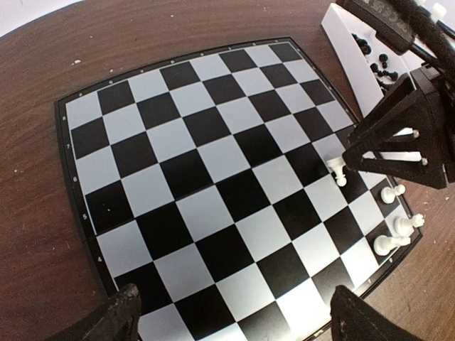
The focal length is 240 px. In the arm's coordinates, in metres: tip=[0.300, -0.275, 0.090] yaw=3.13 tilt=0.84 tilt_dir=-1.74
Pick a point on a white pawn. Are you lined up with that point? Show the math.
White pawn: at (389, 193)
Spot straight below the gripper: (220, 291)
Offset right in the picture ≈ 0.155 m
Offset up in the picture ≈ 0.075 m
Picture right, in the arm's axes = (cos(yaw), sin(yaw)) = (cos(3.13), sin(3.13)) = (-1.000, 0.012)
Picture up, in the arm's axes = (-sin(yaw), cos(yaw)) = (-0.012, -1.000)
Move = offset right · picture right + offset up · picture up = 0.155 · (-1.000, 0.012) + 0.075 · (-0.012, -1.000) = (-0.156, -0.073) m
New position = tip + move = (0.300, -0.275) + (-0.156, -0.073) = (0.144, -0.348) m
Length of the move = √((-0.156)² + (-0.073)²) = 0.172 m
Lined up (within 0.02 m)? 0.172 ≥ 0.02, so no
